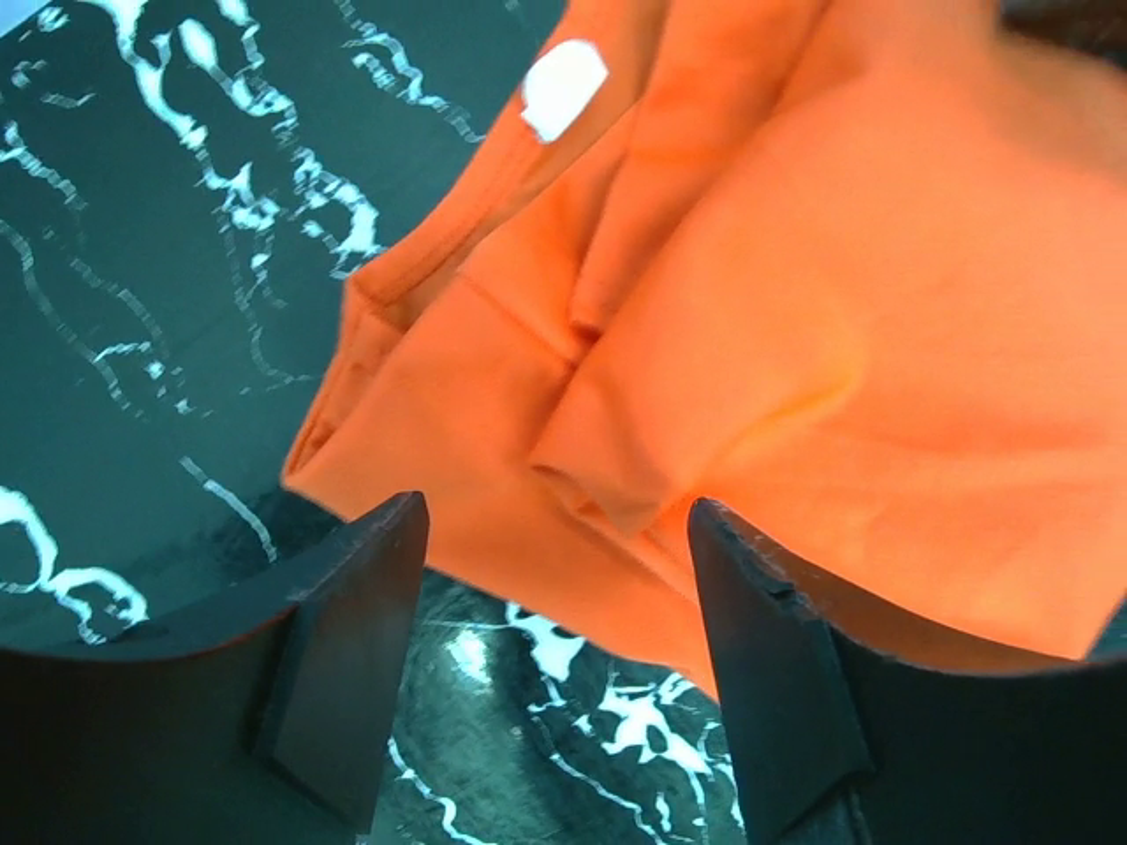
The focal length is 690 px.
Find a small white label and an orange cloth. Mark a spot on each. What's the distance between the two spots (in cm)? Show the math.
Small white label: at (569, 74), depth: about 19.2 cm
Orange cloth: at (803, 286), depth: about 16.3 cm
Gap across the image: about 8.6 cm
Depth gap = 19.2 - 16.3 = 2.9 cm
Total distance = sqrt(gap across the image^2 + depth gap^2) = sqrt(8.6^2 + 2.9^2) = 9.1 cm
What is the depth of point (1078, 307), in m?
0.163
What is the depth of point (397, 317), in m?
0.195
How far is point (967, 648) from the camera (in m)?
0.072
